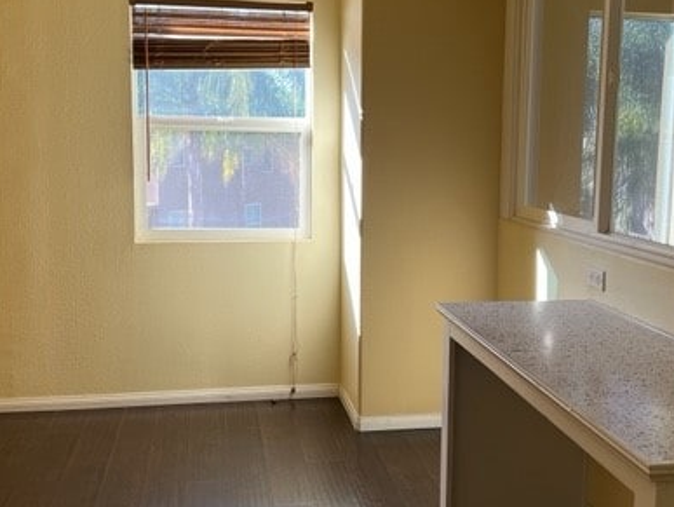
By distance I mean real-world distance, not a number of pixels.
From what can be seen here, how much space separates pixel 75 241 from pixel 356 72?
1612 mm

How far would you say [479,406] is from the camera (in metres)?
2.83

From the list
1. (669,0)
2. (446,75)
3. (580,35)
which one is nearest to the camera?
(669,0)

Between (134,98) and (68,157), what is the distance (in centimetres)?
43

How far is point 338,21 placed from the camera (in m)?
4.05

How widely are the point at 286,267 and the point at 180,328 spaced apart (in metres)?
0.63

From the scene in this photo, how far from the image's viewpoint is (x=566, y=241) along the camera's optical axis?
312cm

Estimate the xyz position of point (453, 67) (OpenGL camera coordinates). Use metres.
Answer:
(0.54, 0.86, -3.67)

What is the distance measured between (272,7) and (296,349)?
1.76 m

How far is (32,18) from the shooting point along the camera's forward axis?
151 inches

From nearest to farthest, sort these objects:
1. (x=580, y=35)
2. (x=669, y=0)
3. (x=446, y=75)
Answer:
(x=669, y=0) < (x=580, y=35) < (x=446, y=75)

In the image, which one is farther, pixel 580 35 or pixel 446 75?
pixel 446 75

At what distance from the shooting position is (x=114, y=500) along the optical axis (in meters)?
3.11

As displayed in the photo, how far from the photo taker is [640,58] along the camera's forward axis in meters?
2.72

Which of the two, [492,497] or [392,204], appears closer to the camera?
[492,497]

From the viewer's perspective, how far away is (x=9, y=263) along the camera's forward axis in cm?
396

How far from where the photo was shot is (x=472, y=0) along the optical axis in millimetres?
3643

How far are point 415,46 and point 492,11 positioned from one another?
1.32 feet

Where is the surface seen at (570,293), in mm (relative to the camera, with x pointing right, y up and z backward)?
(900, -153, -3093)

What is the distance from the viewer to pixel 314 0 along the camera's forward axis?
4.03 m

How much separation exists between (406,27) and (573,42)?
78cm

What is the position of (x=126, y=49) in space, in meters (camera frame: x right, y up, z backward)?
(-1.03, 1.00, -3.92)

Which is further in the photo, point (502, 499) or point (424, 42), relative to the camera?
point (424, 42)
